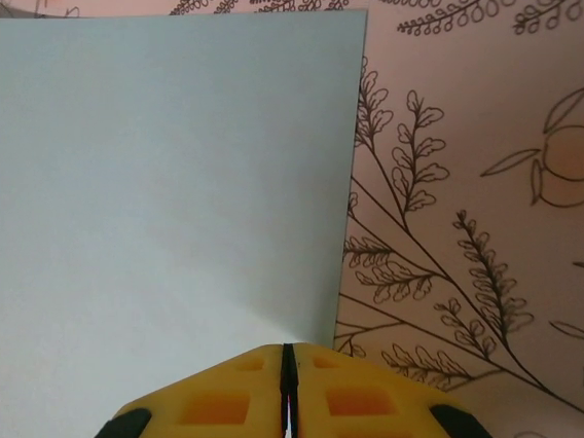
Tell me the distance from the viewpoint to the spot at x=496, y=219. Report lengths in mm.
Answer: Roughly 73 millimetres.
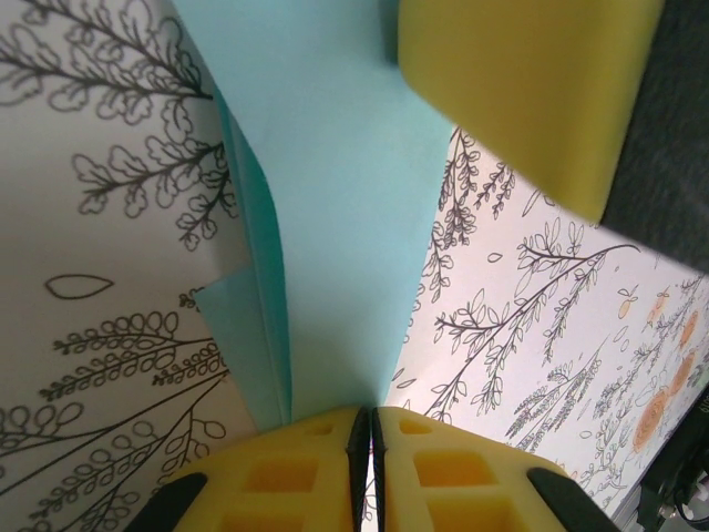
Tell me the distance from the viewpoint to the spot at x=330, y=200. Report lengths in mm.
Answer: Roughly 70 millimetres.
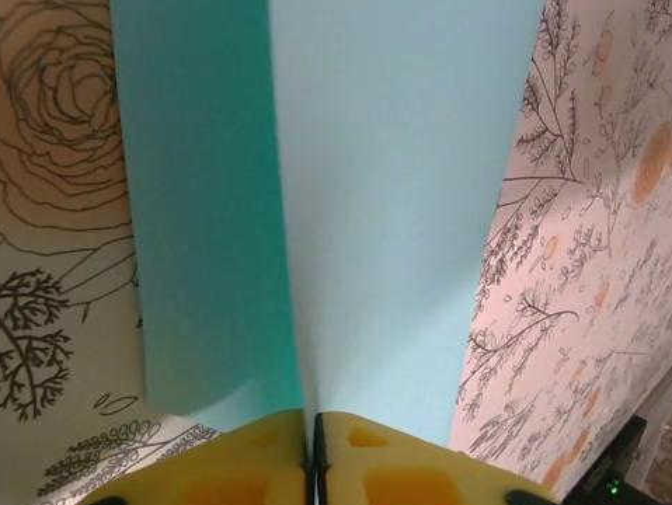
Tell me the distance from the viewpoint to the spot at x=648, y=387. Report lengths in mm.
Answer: Roughly 505 millimetres.
